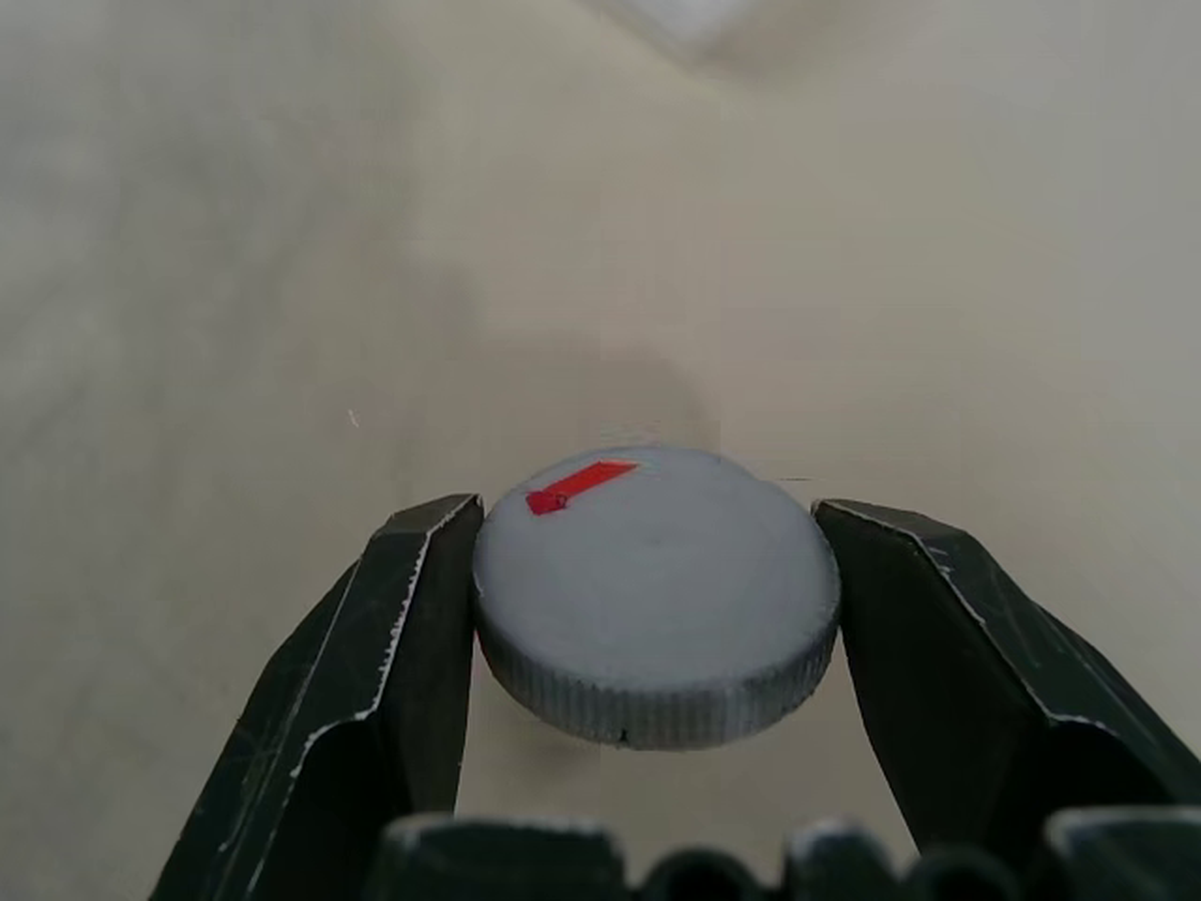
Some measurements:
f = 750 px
> Estimate the distance between the camera and the grey lid. (in cm)
About 8.4 centimetres
> The grey lid — how wide is it in reality? (in cm)
About 4.1 centimetres
